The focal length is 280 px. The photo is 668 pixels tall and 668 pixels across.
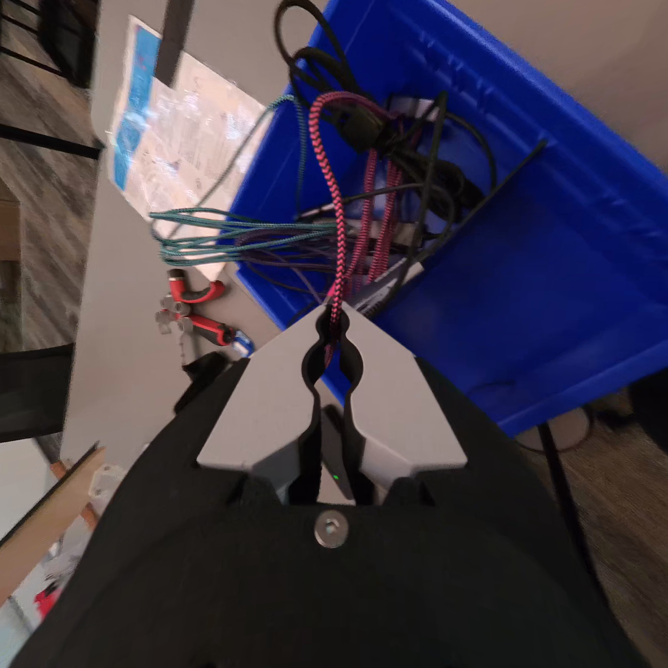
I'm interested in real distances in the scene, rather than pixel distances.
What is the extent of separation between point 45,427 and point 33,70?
2.199 metres

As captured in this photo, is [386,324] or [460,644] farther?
[386,324]

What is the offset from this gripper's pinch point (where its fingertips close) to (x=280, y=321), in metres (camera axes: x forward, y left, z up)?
(0.092, 0.047, -0.005)

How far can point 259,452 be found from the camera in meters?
0.065

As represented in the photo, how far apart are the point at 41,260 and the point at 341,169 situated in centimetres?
322.0

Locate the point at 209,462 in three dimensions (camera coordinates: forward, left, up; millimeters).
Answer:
(64, 28, -29)

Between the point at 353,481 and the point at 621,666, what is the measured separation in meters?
0.370

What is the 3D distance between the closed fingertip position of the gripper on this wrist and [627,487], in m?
1.176

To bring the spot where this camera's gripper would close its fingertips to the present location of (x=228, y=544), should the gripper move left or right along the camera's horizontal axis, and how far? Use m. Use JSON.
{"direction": "left", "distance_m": 0.018}

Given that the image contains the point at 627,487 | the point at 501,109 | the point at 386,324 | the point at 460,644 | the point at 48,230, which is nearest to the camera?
the point at 460,644

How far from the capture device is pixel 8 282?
8.602 feet

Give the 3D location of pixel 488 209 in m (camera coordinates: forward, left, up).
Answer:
(0.234, -0.129, 0.104)

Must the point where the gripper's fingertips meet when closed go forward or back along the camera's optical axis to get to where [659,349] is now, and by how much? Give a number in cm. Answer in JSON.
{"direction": "forward", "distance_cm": 1.9}

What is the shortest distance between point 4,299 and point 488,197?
14.056 feet

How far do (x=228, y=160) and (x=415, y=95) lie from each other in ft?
0.782

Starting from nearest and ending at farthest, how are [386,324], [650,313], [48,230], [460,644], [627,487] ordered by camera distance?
[460,644], [650,313], [386,324], [627,487], [48,230]

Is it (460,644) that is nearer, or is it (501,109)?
(460,644)

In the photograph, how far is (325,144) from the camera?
0.238 m

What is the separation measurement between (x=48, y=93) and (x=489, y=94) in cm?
274.0

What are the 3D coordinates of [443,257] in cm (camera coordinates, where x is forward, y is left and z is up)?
(26.0, -10.1, 7.0)

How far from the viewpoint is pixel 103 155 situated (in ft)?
1.611

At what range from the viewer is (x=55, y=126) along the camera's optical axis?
175.6cm

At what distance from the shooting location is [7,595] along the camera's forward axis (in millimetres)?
574

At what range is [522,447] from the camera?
90.3 cm

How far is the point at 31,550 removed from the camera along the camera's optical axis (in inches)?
21.58

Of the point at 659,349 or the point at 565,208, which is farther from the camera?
the point at 565,208

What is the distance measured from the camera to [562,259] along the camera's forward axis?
219 mm
